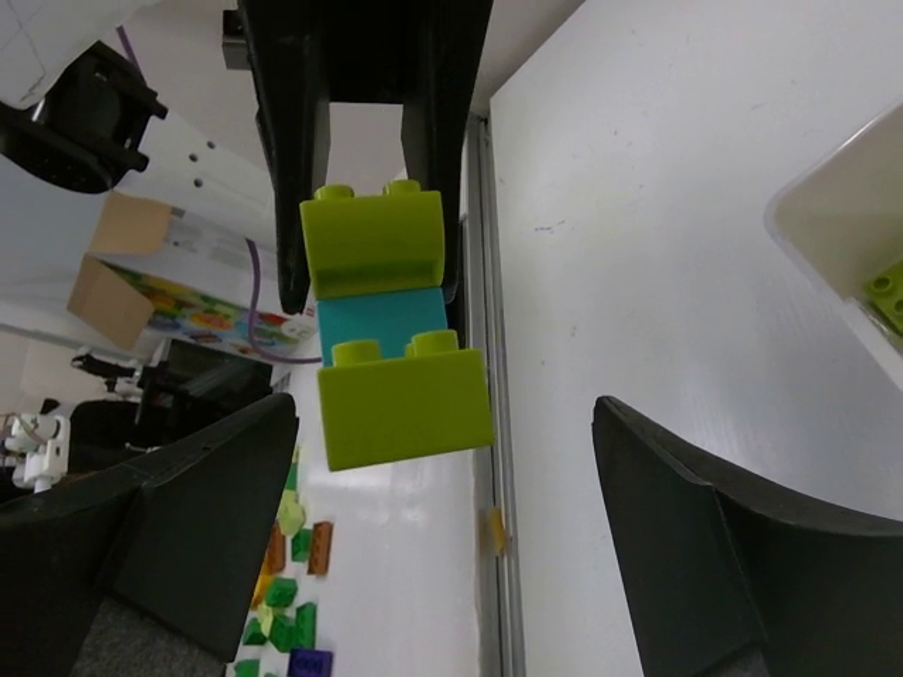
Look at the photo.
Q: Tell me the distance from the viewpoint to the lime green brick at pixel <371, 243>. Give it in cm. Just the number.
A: 12.6
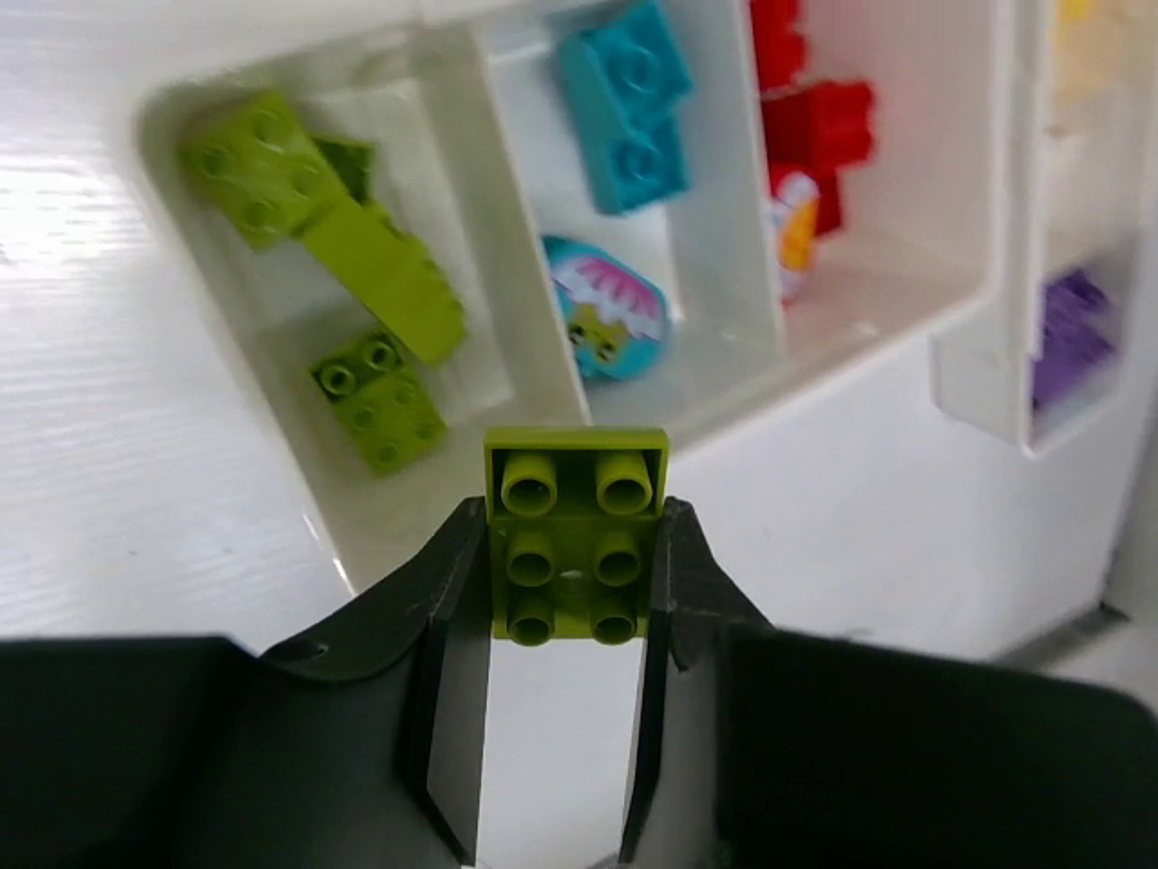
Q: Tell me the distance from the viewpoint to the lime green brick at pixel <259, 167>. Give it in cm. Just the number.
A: 18.9
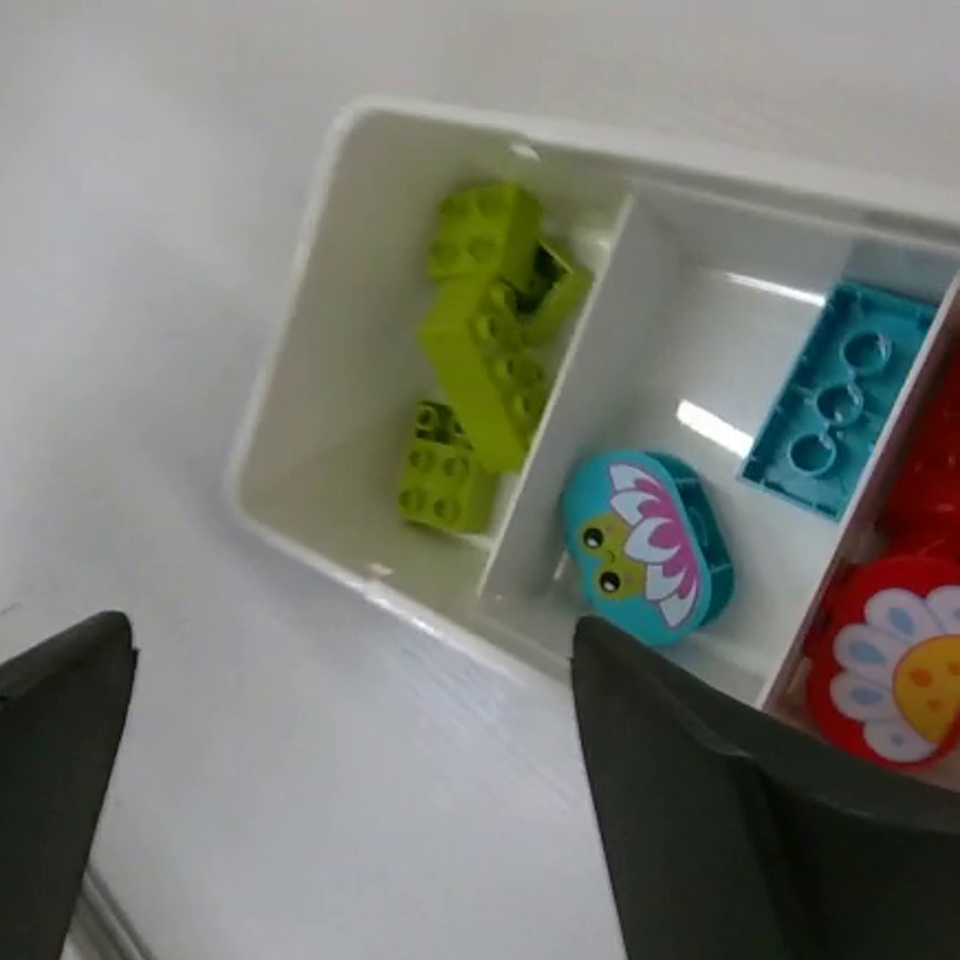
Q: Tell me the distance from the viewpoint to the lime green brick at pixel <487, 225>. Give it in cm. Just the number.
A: 29.1
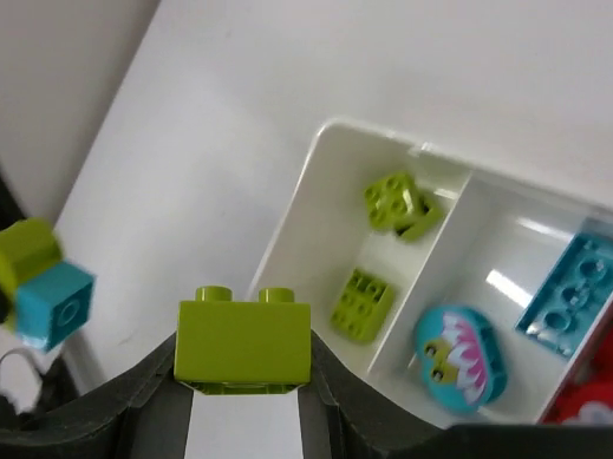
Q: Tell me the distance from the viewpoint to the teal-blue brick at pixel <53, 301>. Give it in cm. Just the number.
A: 20.6
